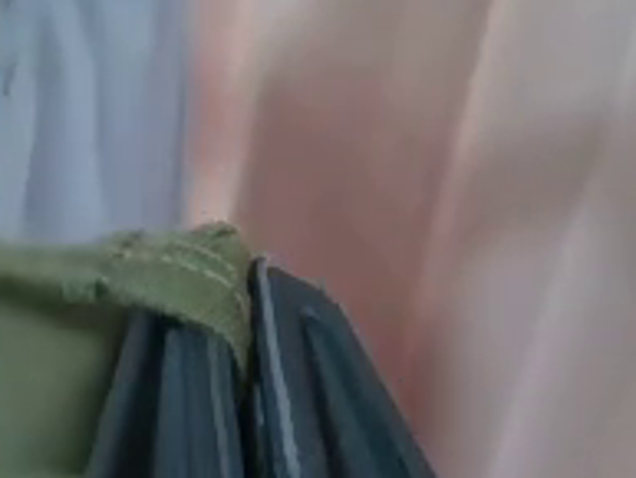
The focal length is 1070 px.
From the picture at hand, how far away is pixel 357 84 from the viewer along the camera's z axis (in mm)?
533

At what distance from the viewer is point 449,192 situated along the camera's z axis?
541 millimetres

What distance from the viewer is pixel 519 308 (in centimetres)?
55.2

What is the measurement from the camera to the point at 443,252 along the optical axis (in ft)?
1.82

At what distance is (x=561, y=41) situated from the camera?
0.50m

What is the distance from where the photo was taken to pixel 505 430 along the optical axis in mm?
580

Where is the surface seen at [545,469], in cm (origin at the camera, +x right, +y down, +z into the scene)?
(11.8, 12.3, 58.1)

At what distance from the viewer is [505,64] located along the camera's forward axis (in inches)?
20.06

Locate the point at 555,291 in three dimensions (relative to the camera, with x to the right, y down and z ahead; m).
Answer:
(0.113, 0.027, 0.543)

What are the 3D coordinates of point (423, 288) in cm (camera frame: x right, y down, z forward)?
(5.3, 2.7, 57.0)

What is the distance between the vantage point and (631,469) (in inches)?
22.13

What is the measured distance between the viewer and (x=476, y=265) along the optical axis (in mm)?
551
